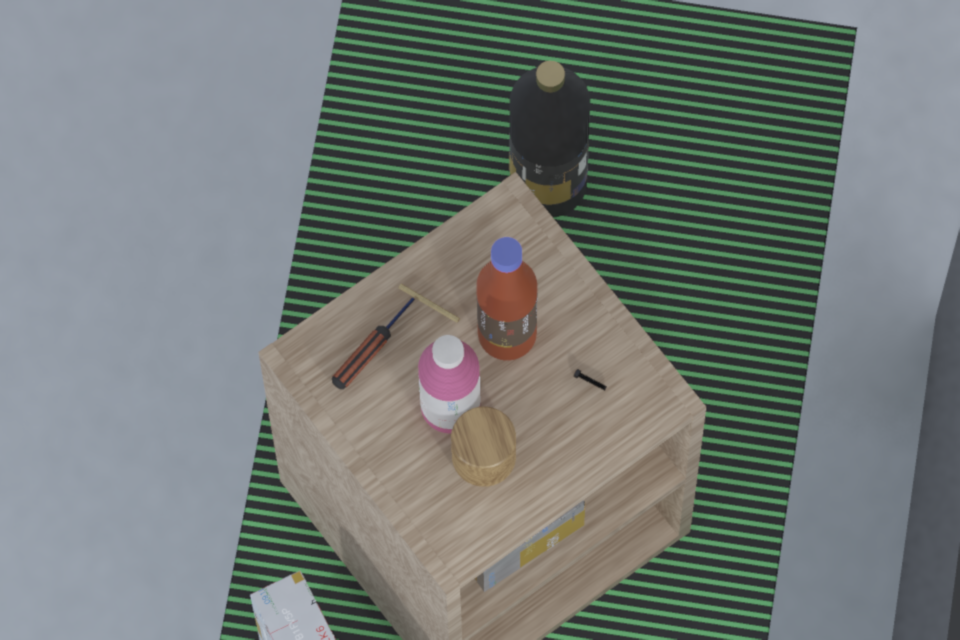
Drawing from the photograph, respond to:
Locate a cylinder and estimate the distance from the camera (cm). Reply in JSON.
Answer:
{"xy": [483, 446], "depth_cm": 418.7}

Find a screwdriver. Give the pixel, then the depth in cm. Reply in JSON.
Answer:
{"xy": [365, 352], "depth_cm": 426.9}

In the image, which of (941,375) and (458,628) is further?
(941,375)

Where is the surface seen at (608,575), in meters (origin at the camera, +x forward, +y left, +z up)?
(4.634, -0.141, -0.279)

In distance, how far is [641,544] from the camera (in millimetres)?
4646

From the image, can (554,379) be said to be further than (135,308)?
No

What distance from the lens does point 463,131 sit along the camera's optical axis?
4.83m

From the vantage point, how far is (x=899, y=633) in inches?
212.07

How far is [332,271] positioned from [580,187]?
0.969 ft

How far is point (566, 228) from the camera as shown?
188.62 inches

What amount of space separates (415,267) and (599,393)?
23.1 cm

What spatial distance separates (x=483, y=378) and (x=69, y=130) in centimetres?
169.2

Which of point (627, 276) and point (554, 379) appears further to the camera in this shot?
point (627, 276)

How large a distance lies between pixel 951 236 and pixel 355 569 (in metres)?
1.45

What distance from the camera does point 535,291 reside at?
13.646ft

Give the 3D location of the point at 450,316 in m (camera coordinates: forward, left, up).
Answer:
(4.295, 0.030, 0.004)

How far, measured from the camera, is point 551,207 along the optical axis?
15.632ft

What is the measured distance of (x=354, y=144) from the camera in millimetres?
4828

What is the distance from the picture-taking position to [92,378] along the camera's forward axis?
571.5cm
